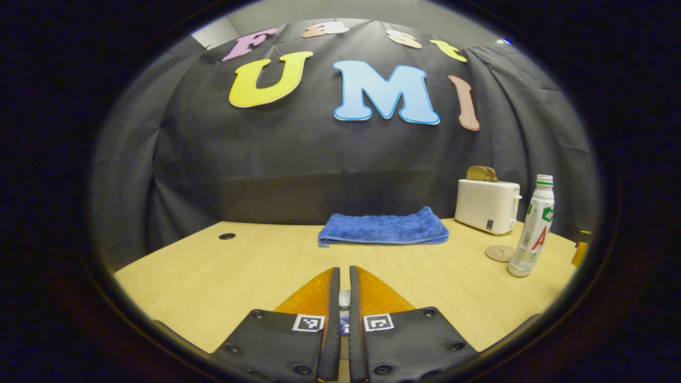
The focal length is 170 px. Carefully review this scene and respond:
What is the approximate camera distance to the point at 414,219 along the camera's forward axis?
0.514m

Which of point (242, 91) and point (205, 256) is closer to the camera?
point (205, 256)

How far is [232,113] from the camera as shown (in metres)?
0.484

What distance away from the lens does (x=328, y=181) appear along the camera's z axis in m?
0.540

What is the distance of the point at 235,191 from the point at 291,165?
0.822ft

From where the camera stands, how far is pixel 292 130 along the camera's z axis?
0.505 m

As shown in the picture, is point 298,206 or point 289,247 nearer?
point 289,247

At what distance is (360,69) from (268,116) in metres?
0.398

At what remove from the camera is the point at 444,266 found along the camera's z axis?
0.907ft

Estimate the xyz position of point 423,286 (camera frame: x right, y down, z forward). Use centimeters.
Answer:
(13.9, 17.2, 22.7)

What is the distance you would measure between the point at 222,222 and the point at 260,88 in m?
0.646

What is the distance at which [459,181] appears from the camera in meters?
0.511

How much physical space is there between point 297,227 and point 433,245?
44.0cm

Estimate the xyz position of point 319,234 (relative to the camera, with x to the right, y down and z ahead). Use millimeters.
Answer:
(-62, 119, 458)

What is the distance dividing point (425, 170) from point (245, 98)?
0.743 m

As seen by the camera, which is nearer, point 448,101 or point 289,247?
point 289,247

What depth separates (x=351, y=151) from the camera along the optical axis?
1.703 ft

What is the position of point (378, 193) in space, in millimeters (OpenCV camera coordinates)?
(120, -14, 551)

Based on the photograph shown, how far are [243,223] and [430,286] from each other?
677 millimetres

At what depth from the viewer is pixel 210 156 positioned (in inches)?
20.09

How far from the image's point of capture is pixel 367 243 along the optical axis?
43.2cm
